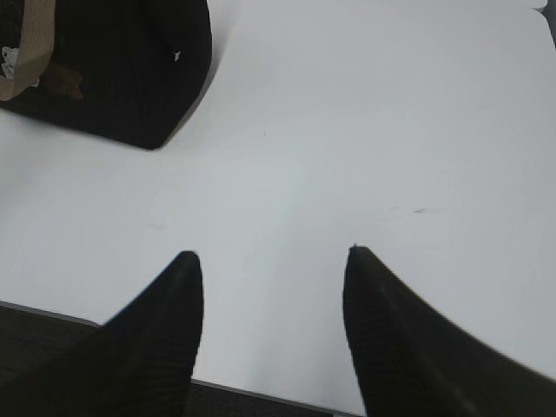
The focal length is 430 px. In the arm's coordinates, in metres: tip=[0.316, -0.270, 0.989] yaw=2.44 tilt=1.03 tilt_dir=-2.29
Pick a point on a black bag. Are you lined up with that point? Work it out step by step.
Black bag: pixel (114, 65)
Spot straight below the gripper: (261, 401)
Gap right in the picture ≈ -0.132 m
Gap up in the picture ≈ 0.260 m
Picture right, in the arm's axes = (cos(yaw), sin(yaw)) = (cos(2.44), sin(2.44)) = (-0.764, 0.645)
Picture up, in the arm's axes = (-sin(yaw), cos(yaw)) = (-0.645, -0.764)
Move = gap right × picture right + gap up × picture up = -0.132 × (-0.764, 0.645) + 0.260 × (-0.645, -0.764) = (-0.067, -0.284) m
Target = tip + move = (0.316, -0.270) + (-0.067, -0.284) = (0.249, -0.554) m
Length of the move = √((-0.067)² + (-0.284)²) = 0.292 m
Lined up (within 0.02 m)? 0.292 ≥ 0.02, so no
